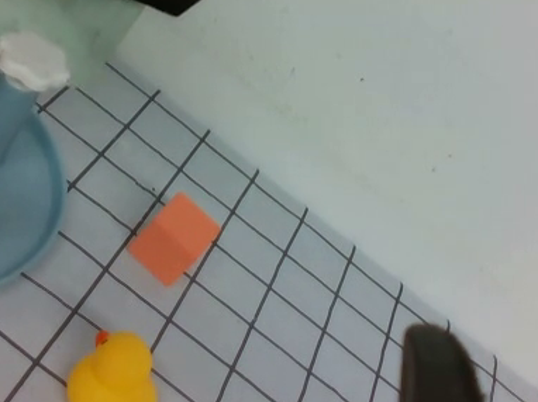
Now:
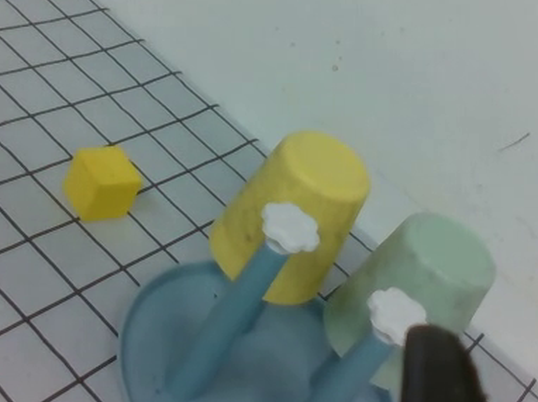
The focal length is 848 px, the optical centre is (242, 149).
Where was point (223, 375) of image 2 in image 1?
out of view
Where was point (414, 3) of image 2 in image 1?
out of view
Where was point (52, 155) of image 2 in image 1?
out of view
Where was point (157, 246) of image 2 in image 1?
out of view
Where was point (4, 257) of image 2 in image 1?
out of view
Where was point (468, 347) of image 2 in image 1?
[143, 103]
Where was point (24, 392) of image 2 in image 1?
out of view
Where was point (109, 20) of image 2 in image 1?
out of view
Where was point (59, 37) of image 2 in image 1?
out of view
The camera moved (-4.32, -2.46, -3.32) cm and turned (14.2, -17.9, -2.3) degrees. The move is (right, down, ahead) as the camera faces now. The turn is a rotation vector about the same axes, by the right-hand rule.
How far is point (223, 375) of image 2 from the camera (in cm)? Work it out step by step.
Match in image 1: out of view, so can't triangulate
Depth by eye ~ 46.6 cm
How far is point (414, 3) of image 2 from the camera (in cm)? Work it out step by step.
Match in image 1: out of view, so can't triangulate
Depth by eye ~ 54.5 cm
